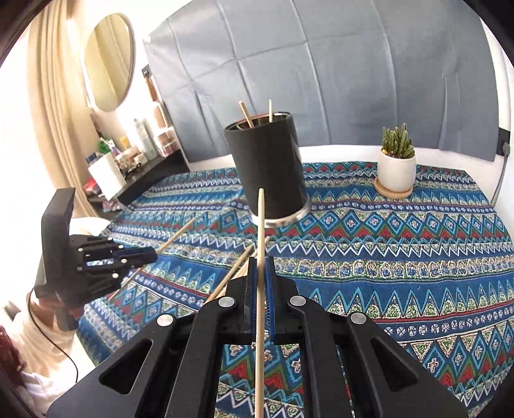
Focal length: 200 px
The dark round holder at 265,151: how wide?
roughly 9.8 centimetres
In three-dimensional space, how far apart are the dark round holder at 265,151 and the white potted succulent at 397,159?
roughly 21.9 centimetres
What's the z-distance of the white potted succulent at 397,159 from the camera?
roughly 25.5 centimetres
